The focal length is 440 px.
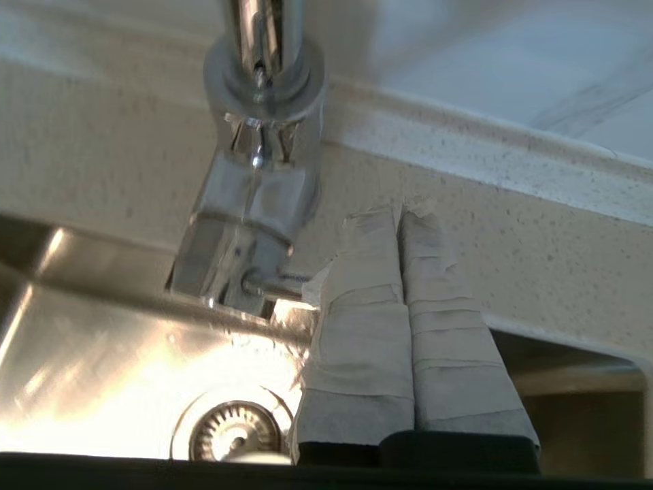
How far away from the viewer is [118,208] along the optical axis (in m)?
0.25

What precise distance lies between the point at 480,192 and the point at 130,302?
342 millimetres

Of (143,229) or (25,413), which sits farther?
(25,413)

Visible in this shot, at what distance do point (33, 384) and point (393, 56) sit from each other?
0.43 m

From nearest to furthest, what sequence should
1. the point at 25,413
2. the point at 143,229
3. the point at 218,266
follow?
the point at 218,266 < the point at 143,229 < the point at 25,413

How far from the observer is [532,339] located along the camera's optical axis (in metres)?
0.26

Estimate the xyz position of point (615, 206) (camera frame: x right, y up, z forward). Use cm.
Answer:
(18.2, 2.4, 26.8)

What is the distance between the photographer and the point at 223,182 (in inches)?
7.35

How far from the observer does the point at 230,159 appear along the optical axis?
18.8 centimetres

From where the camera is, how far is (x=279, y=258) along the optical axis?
195 mm

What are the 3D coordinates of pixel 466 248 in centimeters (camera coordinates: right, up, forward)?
(8.5, -0.2, 26.5)

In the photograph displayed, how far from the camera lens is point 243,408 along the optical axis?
428 mm

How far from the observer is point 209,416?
42.4 centimetres

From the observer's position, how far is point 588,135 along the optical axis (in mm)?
234

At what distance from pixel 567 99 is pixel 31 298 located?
480mm

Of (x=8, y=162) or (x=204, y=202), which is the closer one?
(x=204, y=202)

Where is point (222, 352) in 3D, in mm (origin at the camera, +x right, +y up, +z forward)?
(-102, -106, 440)

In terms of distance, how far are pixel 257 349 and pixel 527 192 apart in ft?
0.96

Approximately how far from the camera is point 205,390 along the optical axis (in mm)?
430

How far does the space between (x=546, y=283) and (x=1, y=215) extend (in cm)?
31.7

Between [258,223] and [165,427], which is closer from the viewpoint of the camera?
[258,223]

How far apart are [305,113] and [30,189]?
17.9 cm

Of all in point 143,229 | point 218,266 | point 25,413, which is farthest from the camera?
point 25,413
